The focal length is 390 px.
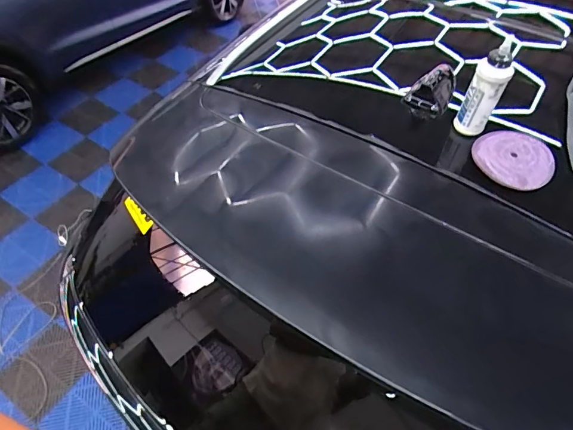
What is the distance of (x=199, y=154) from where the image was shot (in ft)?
2.907

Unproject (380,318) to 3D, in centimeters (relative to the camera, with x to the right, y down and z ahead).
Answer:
(16.8, 18.4, 69.4)

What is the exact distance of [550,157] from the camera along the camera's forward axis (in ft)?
2.427

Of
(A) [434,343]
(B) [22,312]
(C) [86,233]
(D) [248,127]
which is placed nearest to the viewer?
(A) [434,343]

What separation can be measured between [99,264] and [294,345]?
1.239 meters

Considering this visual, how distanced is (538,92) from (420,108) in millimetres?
1712

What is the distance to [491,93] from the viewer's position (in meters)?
0.716

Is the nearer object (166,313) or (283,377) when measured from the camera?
(283,377)

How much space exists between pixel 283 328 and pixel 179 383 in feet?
3.944

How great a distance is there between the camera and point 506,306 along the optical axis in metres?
0.609

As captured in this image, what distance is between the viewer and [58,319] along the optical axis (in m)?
2.191

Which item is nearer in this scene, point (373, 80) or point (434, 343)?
point (434, 343)

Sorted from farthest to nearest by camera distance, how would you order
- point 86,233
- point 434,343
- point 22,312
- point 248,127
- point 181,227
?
point 22,312
point 86,233
point 248,127
point 181,227
point 434,343

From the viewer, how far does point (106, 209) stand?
172.9 centimetres

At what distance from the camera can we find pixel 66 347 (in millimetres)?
2124

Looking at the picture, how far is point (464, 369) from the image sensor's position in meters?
0.610

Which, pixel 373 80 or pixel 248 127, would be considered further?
pixel 373 80

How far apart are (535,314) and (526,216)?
0.608 feet

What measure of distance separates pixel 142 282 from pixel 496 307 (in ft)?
5.616

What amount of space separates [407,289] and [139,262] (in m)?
1.551

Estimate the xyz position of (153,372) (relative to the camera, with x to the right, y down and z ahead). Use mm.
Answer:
(-686, 812, 1998)

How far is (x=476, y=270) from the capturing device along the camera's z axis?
2.064 feet

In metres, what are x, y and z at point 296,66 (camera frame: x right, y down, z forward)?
(0.050, -0.760, 1.990)
